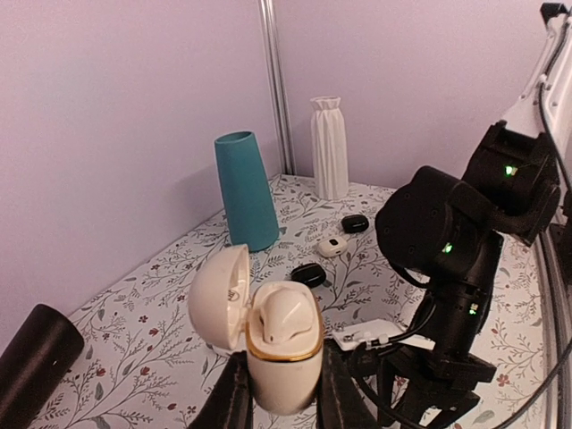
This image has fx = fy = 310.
[INFO] width of the white earbud at (x=287, y=313) (mm): 14
[INFO] measured distance the white charging case at (x=284, y=366) to the white earbud at (x=287, y=313) (mm): 14
